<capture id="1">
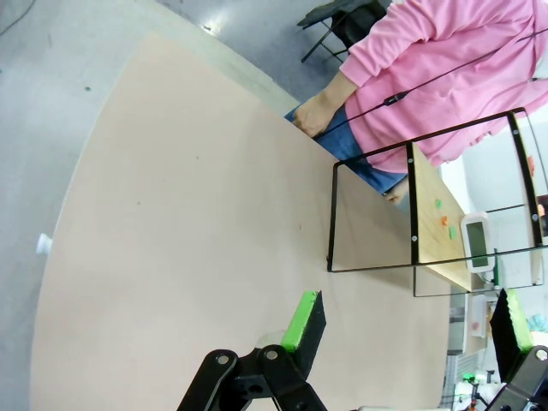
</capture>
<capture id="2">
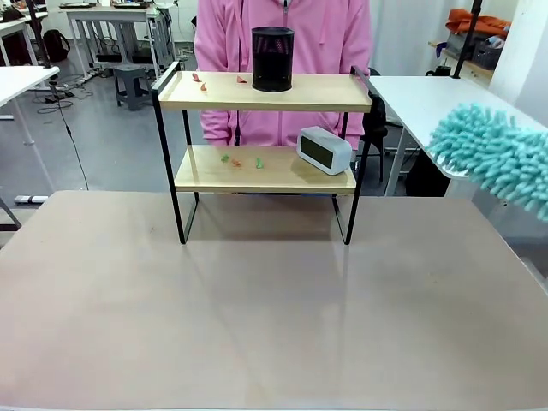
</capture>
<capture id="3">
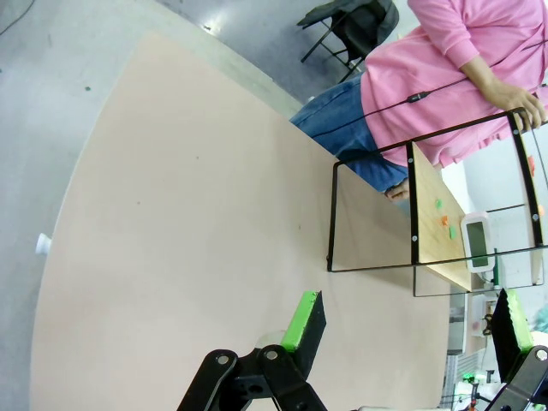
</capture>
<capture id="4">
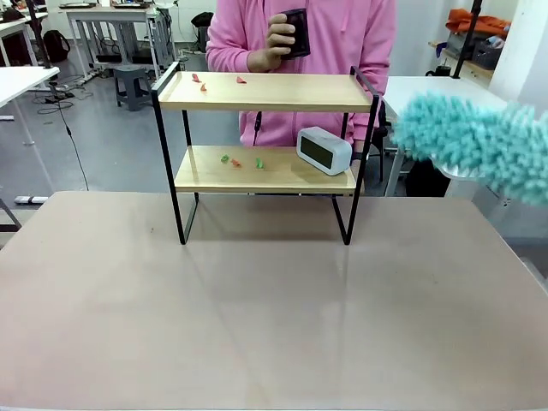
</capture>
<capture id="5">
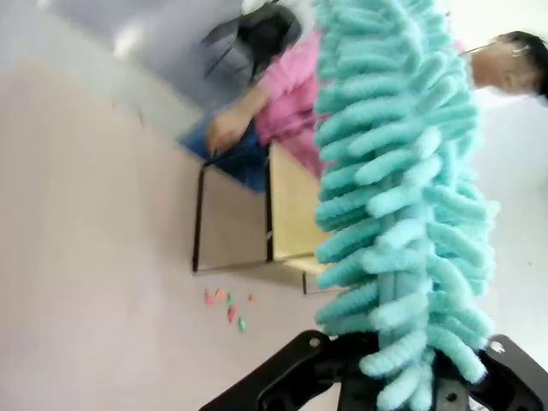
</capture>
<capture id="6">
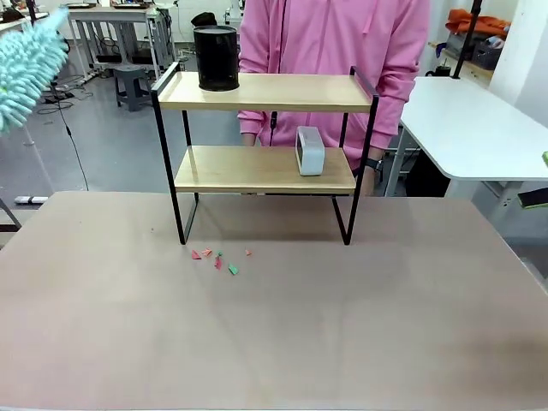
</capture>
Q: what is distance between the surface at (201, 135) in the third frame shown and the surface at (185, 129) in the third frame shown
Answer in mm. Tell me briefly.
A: Straight line: 27 mm.
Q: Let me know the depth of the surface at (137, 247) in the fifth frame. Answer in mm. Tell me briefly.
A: 428 mm from the camera.
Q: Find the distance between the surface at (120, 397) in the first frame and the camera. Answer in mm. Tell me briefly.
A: The surface at (120, 397) in the first frame sits about 264 mm away.
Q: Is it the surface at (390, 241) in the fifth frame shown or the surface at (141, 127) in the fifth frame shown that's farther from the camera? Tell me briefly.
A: The surface at (141, 127) in the fifth frame shown, by depth.
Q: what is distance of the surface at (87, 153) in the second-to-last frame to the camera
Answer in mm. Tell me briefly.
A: Close to 389 mm.
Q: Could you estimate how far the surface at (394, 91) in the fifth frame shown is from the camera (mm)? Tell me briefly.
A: About 105 mm.
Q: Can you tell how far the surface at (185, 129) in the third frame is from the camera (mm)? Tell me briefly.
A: It's about 408 mm away.
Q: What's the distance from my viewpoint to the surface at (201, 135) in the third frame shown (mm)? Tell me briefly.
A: Approximately 426 mm.
